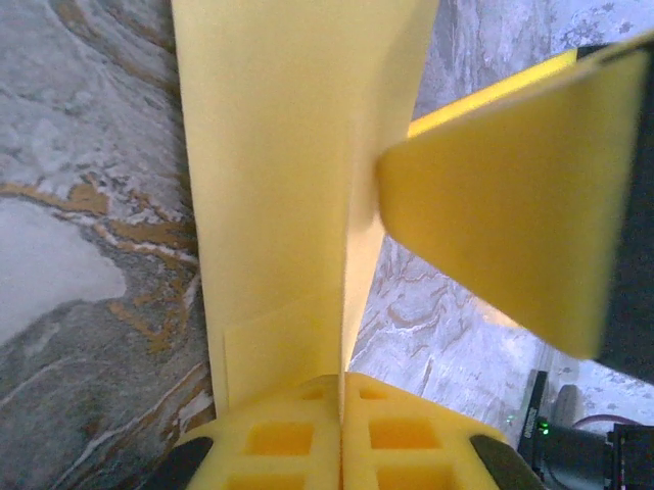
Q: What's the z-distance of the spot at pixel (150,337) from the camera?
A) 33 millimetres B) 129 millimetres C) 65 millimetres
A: C
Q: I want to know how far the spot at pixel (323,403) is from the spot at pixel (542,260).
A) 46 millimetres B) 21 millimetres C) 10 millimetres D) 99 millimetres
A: A
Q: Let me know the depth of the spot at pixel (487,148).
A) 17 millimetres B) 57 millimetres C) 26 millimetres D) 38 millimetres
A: B
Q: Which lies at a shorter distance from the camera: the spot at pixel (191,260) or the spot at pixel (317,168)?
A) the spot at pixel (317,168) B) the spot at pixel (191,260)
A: B
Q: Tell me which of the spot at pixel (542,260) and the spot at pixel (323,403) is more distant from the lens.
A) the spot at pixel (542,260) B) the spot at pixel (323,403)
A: B
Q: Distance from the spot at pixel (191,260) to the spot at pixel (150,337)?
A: 15 millimetres.
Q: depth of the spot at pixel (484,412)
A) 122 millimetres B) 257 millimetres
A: B
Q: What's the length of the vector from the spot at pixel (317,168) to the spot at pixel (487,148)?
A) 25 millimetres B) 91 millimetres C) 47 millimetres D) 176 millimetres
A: C
